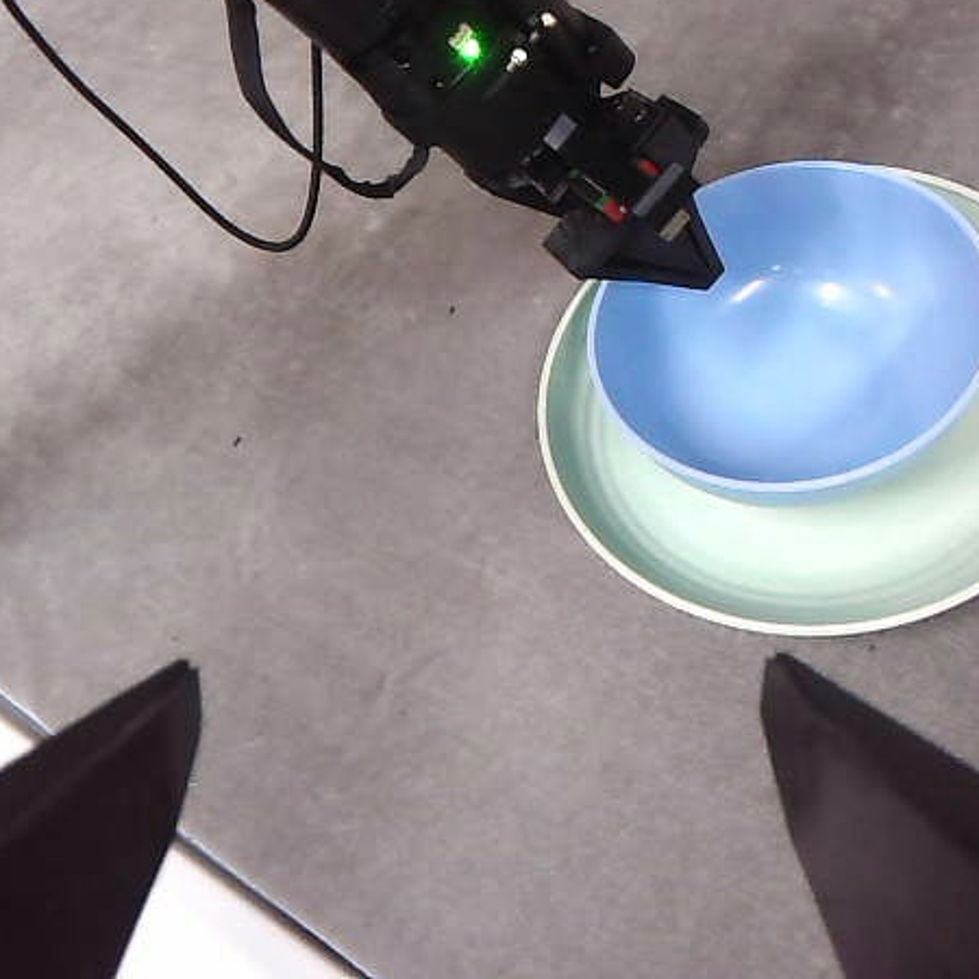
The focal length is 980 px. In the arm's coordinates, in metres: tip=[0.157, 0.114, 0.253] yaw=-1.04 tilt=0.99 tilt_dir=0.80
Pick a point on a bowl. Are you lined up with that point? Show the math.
Bowl: pixel (790, 327)
Going straight down, the gripper lands at: (757, 926)
Error right in the image: about 0.046 m
Error up in the image: about 0.217 m
Image right, in the arm's axes = (cos(yaw), sin(yaw)) = (cos(-1.04), sin(-1.04)) = (0.506, -0.862)
Image up, in the arm's axes = (-sin(yaw), cos(yaw)) = (0.862, 0.506)
Move = error right * image right + error up * image up = 0.046 * (0.506, -0.862) + 0.217 * (0.862, 0.506) = (0.210, 0.070) m
New position = tip + move = (0.157, 0.114) + (0.210, 0.070) = (0.367, 0.184) m
Length of the move = sqrt(0.210^2 + 0.070^2) = 0.221 m
Lined up (within 0.02 m)? 0.221 >= 0.02, so no
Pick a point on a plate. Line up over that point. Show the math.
Plate: pixel (856, 555)
Going straight down, the gripper lands at: (757, 926)
Error right in the image: about 0.053 m
Error up in the image: about 0.115 m
Image right, in the arm's axes = (cos(yaw), sin(yaw)) = (cos(-1.04), sin(-1.04)) = (0.506, -0.862)
Image up, in the arm's axes = (-sin(yaw), cos(yaw)) = (0.862, 0.506)
Move = error right * image right + error up * image up = 0.053 * (0.506, -0.862) + 0.115 * (0.862, 0.506) = (0.126, 0.013) m
New position = tip + move = (0.157, 0.114) + (0.126, 0.013) = (0.283, 0.127) m
Length of the move = sqrt(0.126^2 + 0.013^2) = 0.127 m
Lined up before the move (within 0.02 m)? 0.127 >= 0.02, so no
